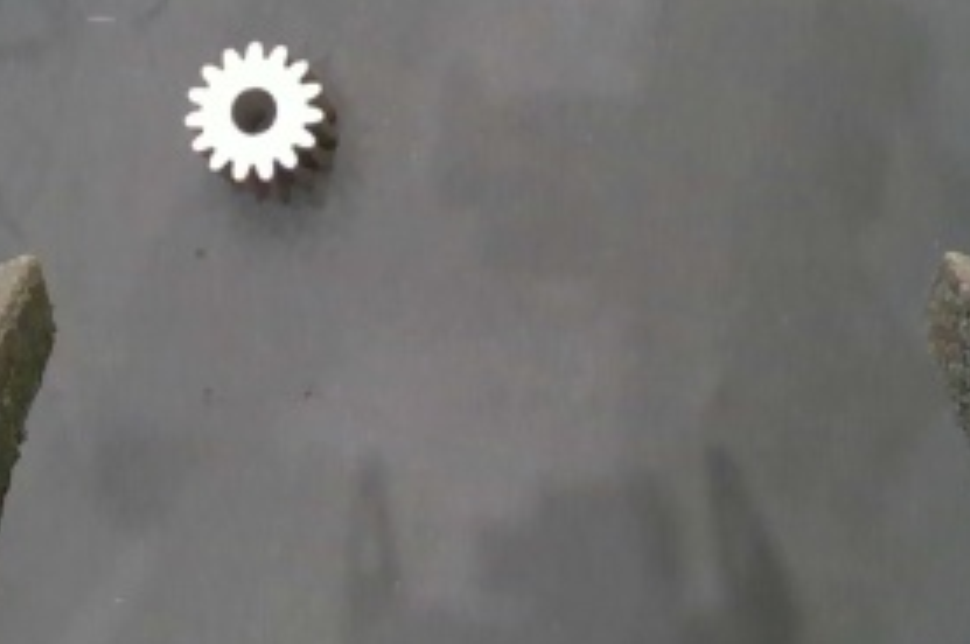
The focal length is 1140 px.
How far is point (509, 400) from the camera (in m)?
0.344
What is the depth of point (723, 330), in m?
0.336
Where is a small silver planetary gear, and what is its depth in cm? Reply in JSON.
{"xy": [264, 117], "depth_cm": 35.2}
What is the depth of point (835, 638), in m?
0.323
